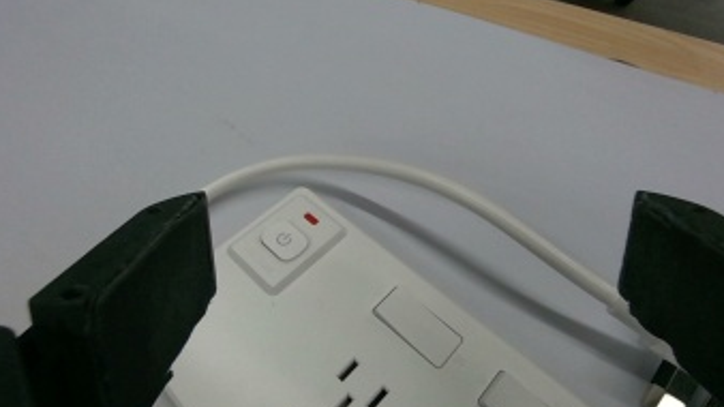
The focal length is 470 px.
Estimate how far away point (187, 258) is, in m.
0.08
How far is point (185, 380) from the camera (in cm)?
14.5
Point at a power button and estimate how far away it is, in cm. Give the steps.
Position in the image: (283, 238)
Endpoints: (272, 252), (296, 228)
Apparent span = sqrt((296 - 272)^2 + (252 - 228)^2) = 34 px
Real span ≈ 1.3 cm
Distance = focal length * real span / apparent span = 470 * 1.3 / 34 = 18.0 cm
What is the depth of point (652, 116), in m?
0.26
